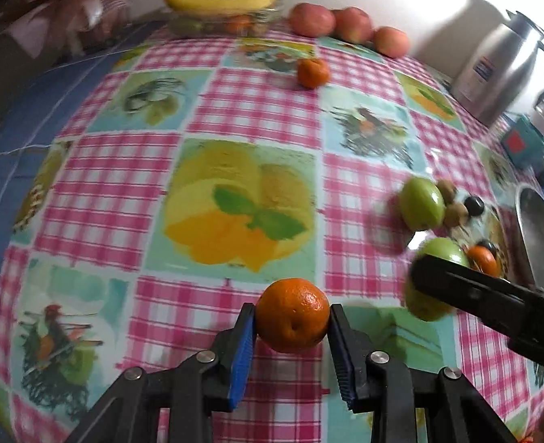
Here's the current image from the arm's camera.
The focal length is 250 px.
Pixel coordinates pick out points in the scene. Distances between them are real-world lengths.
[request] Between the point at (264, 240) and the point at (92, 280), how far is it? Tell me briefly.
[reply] Straight line: 127 millimeters.
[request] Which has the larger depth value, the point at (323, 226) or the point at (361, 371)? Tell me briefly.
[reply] The point at (323, 226), I'd say.
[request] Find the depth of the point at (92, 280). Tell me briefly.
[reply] About 137 millimeters from the camera.
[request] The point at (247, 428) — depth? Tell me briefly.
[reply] Approximately 104 millimeters.
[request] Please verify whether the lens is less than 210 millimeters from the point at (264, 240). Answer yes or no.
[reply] Yes
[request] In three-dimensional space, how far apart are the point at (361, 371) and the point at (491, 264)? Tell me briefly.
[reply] That's roughly 171 millimeters.
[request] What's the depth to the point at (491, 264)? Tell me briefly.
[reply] Depth: 142 millimeters.
